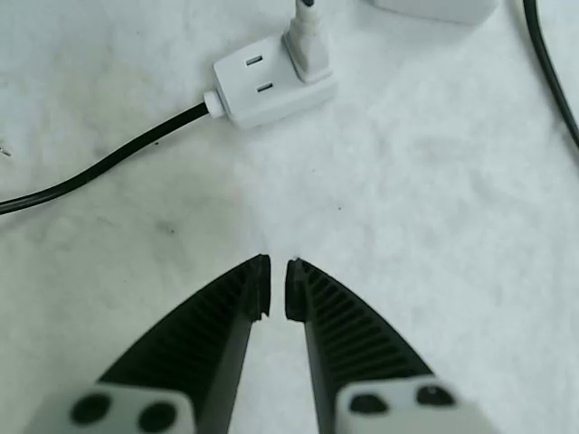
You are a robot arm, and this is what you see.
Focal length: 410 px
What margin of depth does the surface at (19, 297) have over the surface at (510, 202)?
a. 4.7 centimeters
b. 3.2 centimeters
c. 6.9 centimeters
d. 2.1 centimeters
b
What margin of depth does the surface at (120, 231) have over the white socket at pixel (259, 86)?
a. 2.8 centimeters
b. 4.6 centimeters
a
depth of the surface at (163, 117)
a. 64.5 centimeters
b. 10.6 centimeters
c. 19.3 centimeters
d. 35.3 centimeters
c
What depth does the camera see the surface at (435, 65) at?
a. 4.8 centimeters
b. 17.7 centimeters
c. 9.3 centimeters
b
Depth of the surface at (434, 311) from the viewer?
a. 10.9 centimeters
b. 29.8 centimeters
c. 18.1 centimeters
c
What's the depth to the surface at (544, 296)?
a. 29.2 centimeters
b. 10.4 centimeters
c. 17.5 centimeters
c
